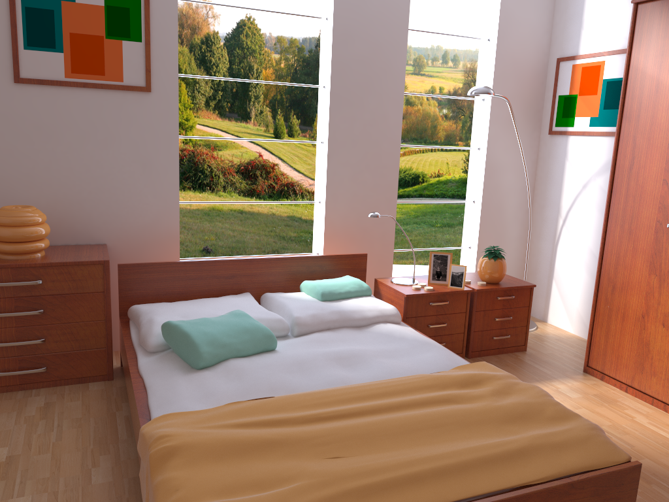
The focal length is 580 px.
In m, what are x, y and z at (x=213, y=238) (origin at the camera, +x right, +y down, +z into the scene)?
(-1.15, -0.12, 5.52)

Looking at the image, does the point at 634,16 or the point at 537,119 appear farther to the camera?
the point at 537,119

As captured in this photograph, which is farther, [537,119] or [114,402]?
[537,119]

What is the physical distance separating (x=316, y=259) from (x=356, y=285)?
352mm

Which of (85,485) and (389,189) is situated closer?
(85,485)

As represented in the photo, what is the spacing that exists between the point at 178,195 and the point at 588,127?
2626 mm

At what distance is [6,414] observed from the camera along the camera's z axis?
2.53 metres

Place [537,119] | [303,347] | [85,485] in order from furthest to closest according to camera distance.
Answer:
[537,119] > [303,347] > [85,485]

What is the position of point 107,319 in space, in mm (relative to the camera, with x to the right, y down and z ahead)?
(-1115, 338, 2845)

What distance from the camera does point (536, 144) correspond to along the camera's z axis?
165 inches

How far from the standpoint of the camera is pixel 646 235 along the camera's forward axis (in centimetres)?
290

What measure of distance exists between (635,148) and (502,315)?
3.83ft

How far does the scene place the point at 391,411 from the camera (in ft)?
6.56

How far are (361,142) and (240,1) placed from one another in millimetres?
2408

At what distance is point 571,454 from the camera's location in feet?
5.92

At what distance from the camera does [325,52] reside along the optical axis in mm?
3532

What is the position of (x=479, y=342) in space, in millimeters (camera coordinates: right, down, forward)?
(858, 544, 3435)

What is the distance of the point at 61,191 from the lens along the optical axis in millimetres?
3025

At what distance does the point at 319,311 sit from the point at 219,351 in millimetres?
668

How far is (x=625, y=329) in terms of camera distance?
120 inches

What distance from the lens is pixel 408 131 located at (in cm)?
578

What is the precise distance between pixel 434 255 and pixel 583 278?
1.19 meters

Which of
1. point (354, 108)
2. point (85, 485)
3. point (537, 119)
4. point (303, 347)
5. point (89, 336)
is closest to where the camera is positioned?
point (85, 485)
